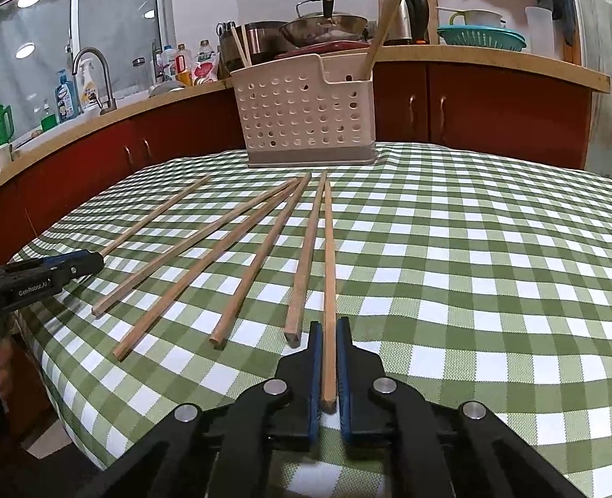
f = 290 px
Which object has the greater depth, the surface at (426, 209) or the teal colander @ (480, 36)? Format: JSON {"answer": "teal colander @ (480, 36)"}
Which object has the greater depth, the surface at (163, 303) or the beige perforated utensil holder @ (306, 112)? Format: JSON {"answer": "beige perforated utensil holder @ (306, 112)"}
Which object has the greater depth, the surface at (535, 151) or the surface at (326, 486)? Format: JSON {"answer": "surface at (535, 151)"}
